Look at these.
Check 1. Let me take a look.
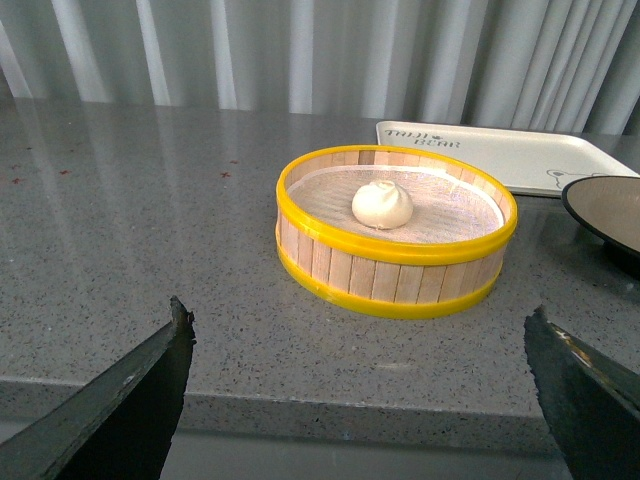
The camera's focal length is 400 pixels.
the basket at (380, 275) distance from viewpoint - 29.4 cm
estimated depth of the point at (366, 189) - 37.8 cm
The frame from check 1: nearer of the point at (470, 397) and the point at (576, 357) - the point at (576, 357)
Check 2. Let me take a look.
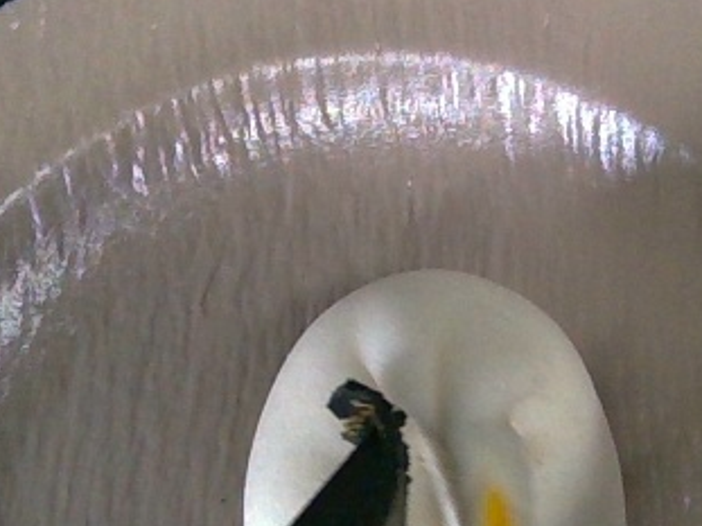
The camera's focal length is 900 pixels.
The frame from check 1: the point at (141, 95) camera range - 82.5 cm
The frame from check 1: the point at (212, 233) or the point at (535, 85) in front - the point at (212, 233)
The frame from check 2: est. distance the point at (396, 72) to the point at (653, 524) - 8.3 cm
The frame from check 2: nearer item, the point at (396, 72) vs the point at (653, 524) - the point at (653, 524)
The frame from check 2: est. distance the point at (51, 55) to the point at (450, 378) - 9.0 cm
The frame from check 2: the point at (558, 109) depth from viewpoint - 14.3 cm
